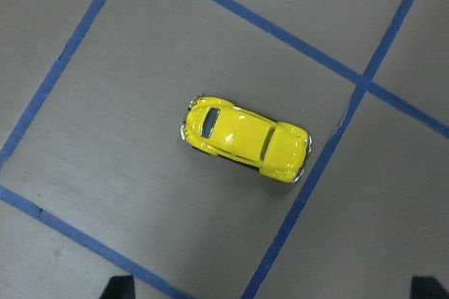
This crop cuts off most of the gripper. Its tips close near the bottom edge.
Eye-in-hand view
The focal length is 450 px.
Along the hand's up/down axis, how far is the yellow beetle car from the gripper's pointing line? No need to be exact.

Up by 18 millimeters.

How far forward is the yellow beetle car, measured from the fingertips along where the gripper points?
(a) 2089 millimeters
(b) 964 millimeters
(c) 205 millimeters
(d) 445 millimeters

(c) 205 millimeters

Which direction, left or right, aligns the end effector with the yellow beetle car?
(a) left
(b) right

(b) right

